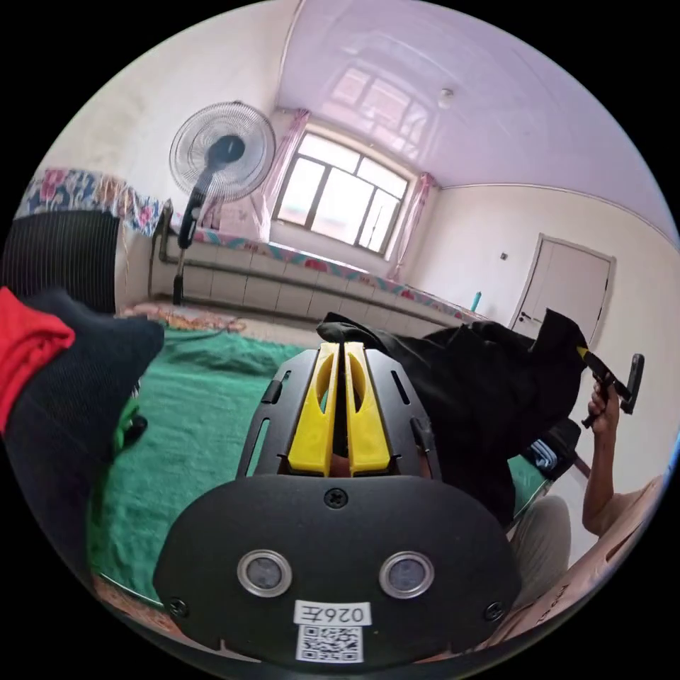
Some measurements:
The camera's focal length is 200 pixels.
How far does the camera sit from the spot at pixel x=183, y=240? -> 81.1 centimeters.
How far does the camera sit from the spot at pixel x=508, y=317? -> 241.9 centimeters.
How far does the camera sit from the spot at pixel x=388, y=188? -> 345.2 centimeters.
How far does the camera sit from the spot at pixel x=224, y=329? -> 85.9 centimeters.
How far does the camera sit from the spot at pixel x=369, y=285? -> 171.7 centimeters.
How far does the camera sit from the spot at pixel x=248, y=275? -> 137.4 centimeters.
